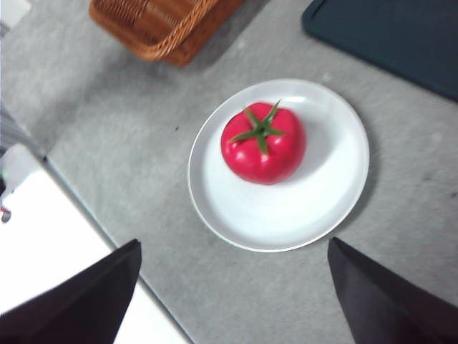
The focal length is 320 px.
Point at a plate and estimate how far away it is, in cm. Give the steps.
Pixel: (285, 215)
Endpoints: (195, 207), (362, 123)
Size in the image = sqrt((362 - 195)^2 + (207 - 123)^2) = 187 px
Actual size ≈ 18.5 cm
Distance from the camera = focal length * actual size / size in the image = 320 * 18.5 / 187 = 31.7 cm
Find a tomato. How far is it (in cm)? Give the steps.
Pixel: (262, 139)
Endpoints: (235, 173), (293, 114)
Size in the image = sqrt((293 - 235)^2 + (173 - 114)^2) = 83 px
Actual size ≈ 7.5 cm
Distance from the camera = focal length * actual size / size in the image = 320 * 7.5 / 83 = 28.9 cm
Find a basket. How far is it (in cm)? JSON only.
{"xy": [177, 39], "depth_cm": 37.3}
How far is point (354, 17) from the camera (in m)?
0.362
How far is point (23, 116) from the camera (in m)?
0.534
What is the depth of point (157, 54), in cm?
37.6
